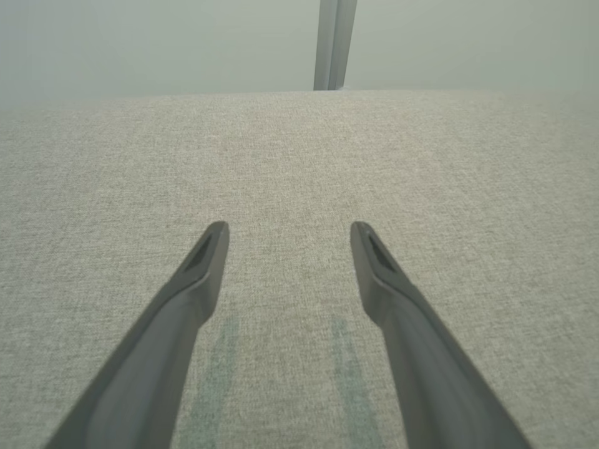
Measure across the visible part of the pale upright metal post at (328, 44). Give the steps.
True size ~ 6.7 cm
Edge pixels: (316, 43), (349, 46)
Size in the image = sqrt((349 - 316)**2 + (46 - 43)**2) = 33 px
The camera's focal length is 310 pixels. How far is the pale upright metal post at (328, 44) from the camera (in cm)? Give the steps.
Depth = focal length * true size / size in the image = 310 * 6.7 / 33 = 62.9 cm
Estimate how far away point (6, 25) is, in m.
0.46
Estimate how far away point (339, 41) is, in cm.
58.1
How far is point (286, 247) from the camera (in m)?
0.16
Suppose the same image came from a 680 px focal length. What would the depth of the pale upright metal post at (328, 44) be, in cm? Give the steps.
Depth = focal length * true size / size in the image = 680 * 6.7 / 33 = 138.1 cm
